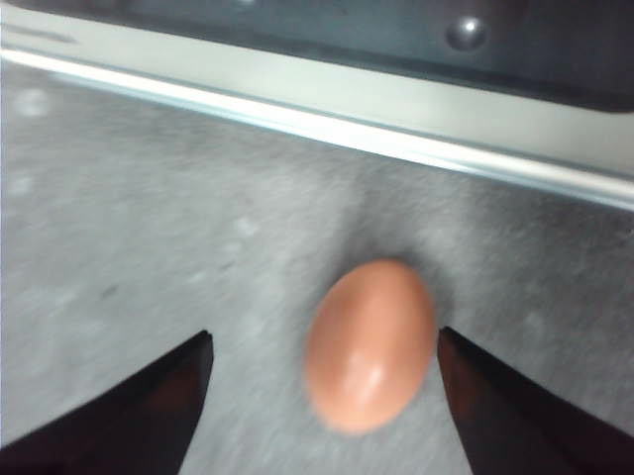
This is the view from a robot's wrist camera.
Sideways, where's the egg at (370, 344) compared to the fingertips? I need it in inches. right 0.6 inches
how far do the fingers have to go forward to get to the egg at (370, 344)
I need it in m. 0.019 meters
